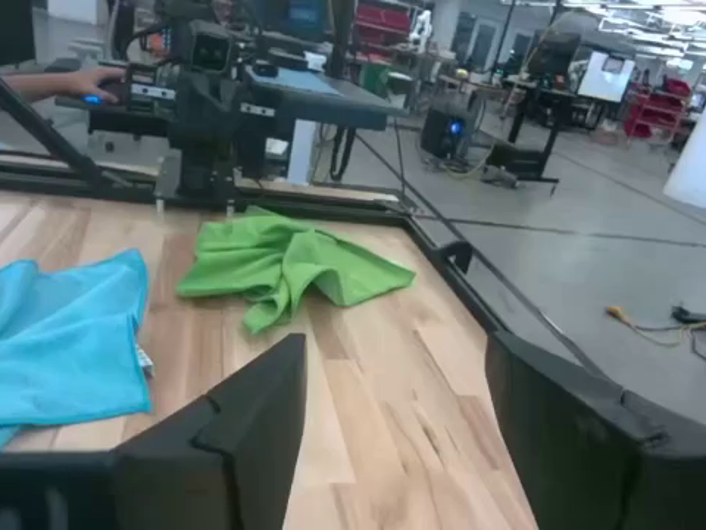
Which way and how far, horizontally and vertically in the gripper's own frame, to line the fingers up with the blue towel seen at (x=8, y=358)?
Move the gripper 29.6 centimeters left and 15.4 centimeters down.
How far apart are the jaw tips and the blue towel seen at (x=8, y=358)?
Around 41.4 centimeters, I'd say.
